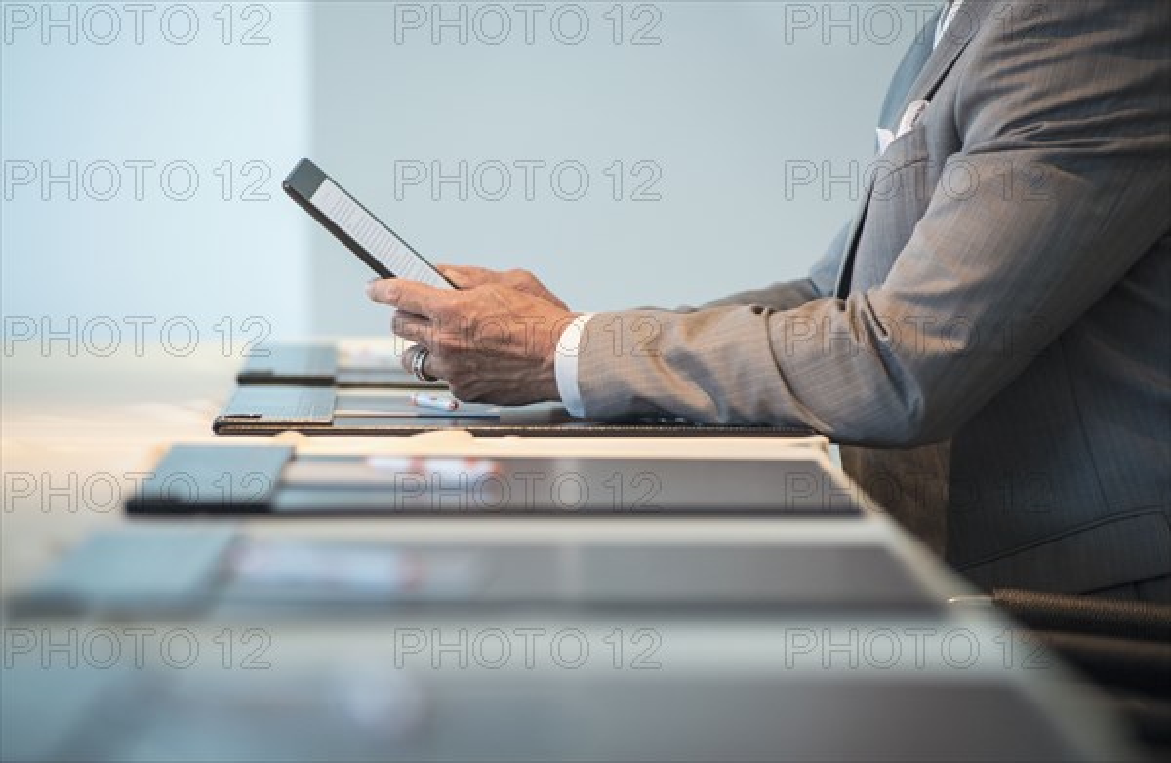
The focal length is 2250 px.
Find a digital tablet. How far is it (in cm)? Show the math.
Location: (358, 227)
Opposite edges: (289, 172), (453, 287)
Size in the image = sqrt((453 - 289)^2 + (287 - 172)^2) = 200 px
Real size ≈ 16.2 cm
Depth = focal length * real size / size in the image = 2250 * 16.2 / 200 = 182.2 cm
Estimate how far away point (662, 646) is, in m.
1.223
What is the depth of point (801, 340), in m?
1.741
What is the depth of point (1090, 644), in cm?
151.9
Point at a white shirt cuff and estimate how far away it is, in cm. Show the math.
Location: (570, 365)
Opposite edges: (570, 414), (574, 319)
Size in the image = sqrt((574 - 570)^2 + (414 - 319)^2) = 95 px
Real size ≈ 7.6 cm
Depth = focal length * real size / size in the image = 2250 * 7.6 / 95 = 180.0 cm
